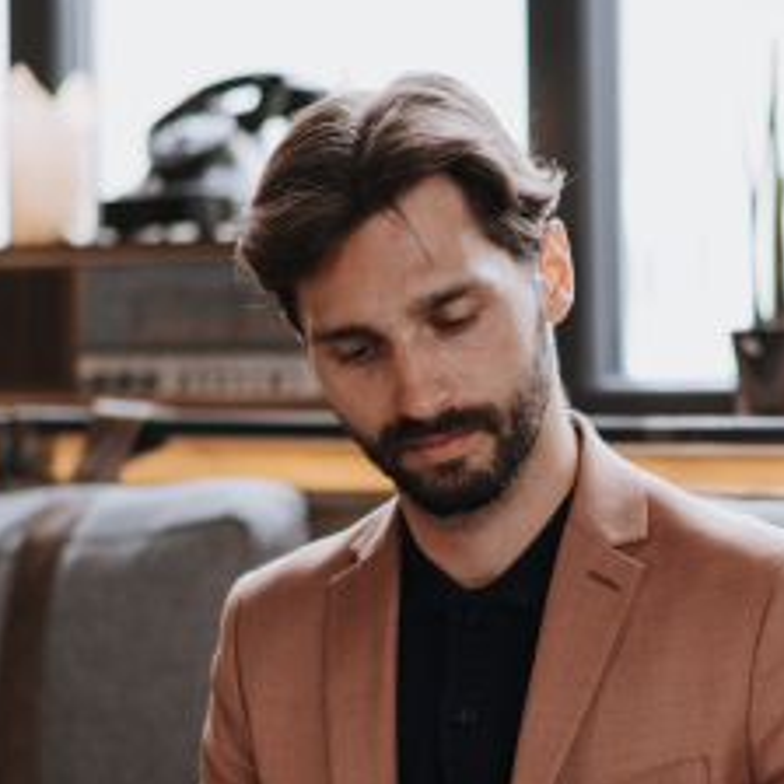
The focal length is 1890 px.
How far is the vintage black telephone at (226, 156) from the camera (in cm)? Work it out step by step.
Edges: (104, 225), (324, 93)
Physical size across the line of sight ≈ 39.2 cm
Apparent size = √((324 − 104)² + (225 − 93)²) = 257 px
Distance from the camera = focal length × physical size ÷ apparent size = 1890 × 39.2 ÷ 257 = 288.3 cm
